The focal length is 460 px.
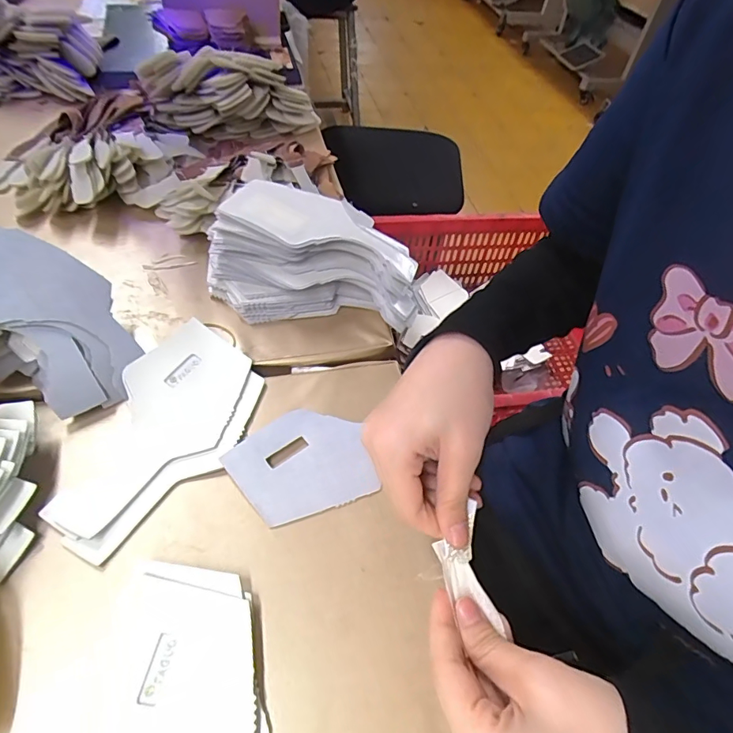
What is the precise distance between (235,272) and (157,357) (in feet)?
0.35

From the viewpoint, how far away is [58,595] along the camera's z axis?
294 millimetres

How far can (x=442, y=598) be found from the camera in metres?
0.24

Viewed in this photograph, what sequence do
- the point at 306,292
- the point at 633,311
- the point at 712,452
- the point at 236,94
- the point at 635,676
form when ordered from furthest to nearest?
the point at 236,94 → the point at 306,292 → the point at 635,676 → the point at 633,311 → the point at 712,452

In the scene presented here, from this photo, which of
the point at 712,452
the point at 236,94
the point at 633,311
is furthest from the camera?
the point at 236,94

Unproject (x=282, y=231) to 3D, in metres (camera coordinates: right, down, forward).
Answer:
(-0.074, -0.118, 0.407)

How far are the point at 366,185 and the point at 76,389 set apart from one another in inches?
36.94

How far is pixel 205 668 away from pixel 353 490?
0.14 meters

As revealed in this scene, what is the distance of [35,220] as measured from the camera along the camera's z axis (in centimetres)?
50.1

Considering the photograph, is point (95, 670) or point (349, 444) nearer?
point (95, 670)

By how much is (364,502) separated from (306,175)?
1.207 ft

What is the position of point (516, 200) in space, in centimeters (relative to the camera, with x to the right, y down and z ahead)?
(63.3, -70.3, 195.7)

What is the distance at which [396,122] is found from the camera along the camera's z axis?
7.780 ft

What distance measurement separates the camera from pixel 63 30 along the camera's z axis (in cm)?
65.4

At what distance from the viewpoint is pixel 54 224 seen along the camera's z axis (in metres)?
0.50

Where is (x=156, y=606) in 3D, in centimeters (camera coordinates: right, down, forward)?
(-12.7, 14.5, 28.0)

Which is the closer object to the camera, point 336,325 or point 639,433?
point 639,433

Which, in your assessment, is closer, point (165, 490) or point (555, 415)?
point (165, 490)

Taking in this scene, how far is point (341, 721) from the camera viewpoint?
0.878 feet

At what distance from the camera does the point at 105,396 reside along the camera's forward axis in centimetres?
37.0

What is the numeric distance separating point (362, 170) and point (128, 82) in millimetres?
550

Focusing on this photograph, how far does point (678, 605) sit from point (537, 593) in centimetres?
14.3

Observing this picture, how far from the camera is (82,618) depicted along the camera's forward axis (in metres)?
0.29
